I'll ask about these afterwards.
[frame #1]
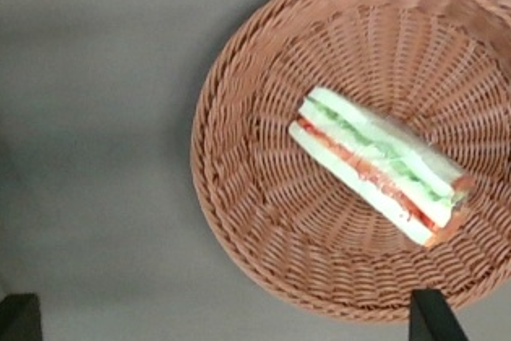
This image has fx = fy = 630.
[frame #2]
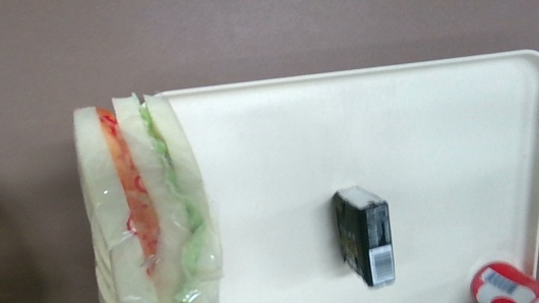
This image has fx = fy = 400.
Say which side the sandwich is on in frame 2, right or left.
left

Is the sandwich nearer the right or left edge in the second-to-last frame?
right

